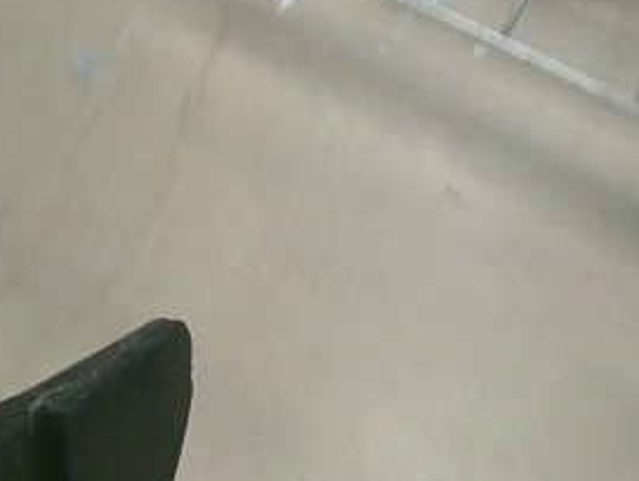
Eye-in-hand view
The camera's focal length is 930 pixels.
how far away is the spot at pixel 411,277 from the camera in this shot
Answer in inches. 11.4
Which is more close to camera, the spot at pixel 543,145 or the spot at pixel 253,5? spot at pixel 543,145
Work out which of the spot at pixel 196,317 and the spot at pixel 545,130 is closer to the camera. spot at pixel 545,130
dist the spot at pixel 253,5 to the spot at pixel 545,130, in inches? 4.4
